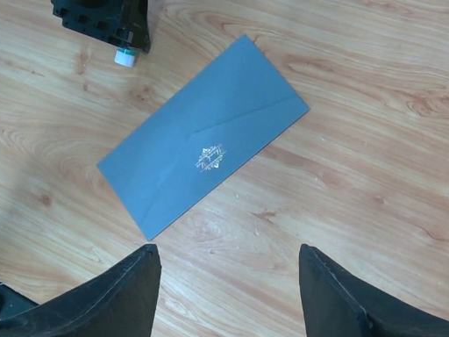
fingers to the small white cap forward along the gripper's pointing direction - 12.4 in
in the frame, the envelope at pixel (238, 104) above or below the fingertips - above
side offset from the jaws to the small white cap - 4.4 in left
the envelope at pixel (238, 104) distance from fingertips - 11.0 in
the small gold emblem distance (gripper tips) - 10.4 in
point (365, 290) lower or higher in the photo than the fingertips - lower
